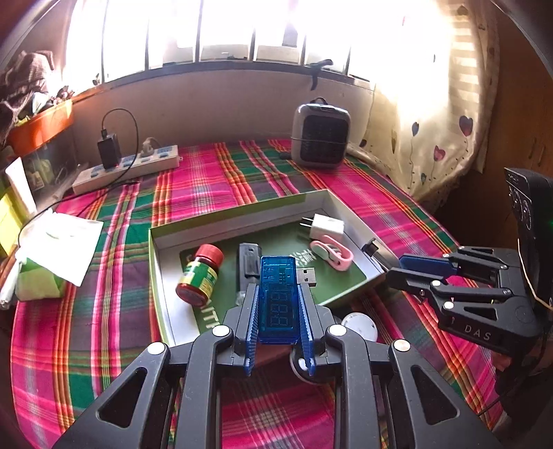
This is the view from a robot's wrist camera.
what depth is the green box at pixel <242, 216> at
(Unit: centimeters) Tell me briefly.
That's 25.8 cm.
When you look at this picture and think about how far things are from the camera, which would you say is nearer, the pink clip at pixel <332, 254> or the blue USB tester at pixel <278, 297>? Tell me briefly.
The blue USB tester is closer to the camera.
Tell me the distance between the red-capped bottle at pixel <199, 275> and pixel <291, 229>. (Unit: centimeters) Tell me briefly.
14.1 cm
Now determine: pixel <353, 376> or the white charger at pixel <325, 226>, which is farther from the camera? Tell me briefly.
The white charger at pixel <325, 226>.
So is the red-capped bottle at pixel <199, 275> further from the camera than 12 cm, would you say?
Yep
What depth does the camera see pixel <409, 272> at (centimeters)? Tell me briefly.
It's 14.7 cm away.
